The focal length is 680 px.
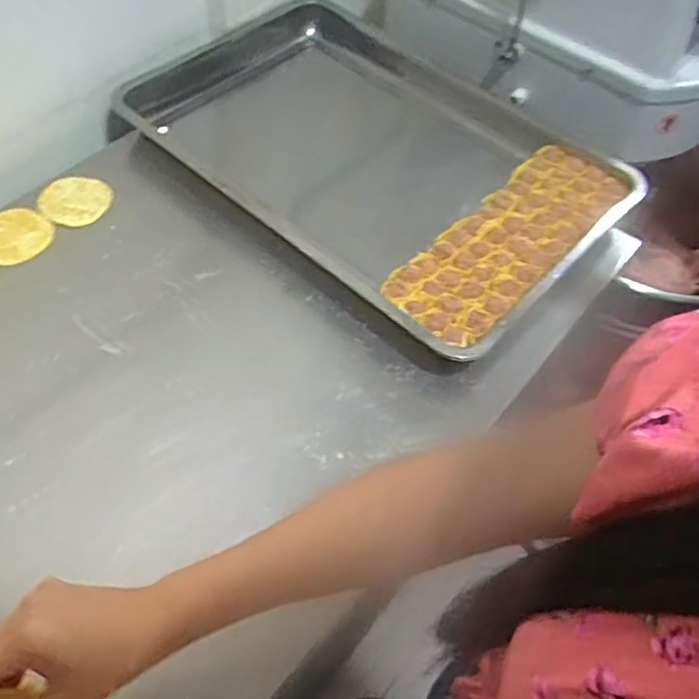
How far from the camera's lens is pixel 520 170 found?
2.789 feet

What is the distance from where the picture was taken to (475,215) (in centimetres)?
80.7

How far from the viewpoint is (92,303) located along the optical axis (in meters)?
0.748

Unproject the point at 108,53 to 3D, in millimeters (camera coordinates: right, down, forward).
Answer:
(-332, -408, 936)

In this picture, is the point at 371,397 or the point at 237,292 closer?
the point at 371,397

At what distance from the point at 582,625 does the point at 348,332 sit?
0.514 metres

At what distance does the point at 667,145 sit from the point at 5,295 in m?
0.912

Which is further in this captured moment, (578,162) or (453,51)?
(453,51)

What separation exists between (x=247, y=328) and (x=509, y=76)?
1.851ft

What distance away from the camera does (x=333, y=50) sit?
3.350ft

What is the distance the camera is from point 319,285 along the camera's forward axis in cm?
77.3

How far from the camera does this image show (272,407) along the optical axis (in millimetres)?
690

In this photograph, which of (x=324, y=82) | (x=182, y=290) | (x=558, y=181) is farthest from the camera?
(x=324, y=82)

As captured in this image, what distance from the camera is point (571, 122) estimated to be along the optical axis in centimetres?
98.3

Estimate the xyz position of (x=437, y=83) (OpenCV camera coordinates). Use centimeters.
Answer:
(12.4, -37.4, 95.9)

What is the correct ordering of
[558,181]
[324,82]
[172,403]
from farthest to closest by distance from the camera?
[324,82] > [558,181] > [172,403]

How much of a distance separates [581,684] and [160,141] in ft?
2.550

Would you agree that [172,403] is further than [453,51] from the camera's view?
No

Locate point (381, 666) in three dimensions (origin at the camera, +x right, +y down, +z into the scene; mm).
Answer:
(56, 555, 1202)

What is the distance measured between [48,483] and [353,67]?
0.702 m

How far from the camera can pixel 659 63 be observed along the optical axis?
111.9cm

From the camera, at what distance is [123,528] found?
2.023ft

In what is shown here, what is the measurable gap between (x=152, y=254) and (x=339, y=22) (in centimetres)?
50.8
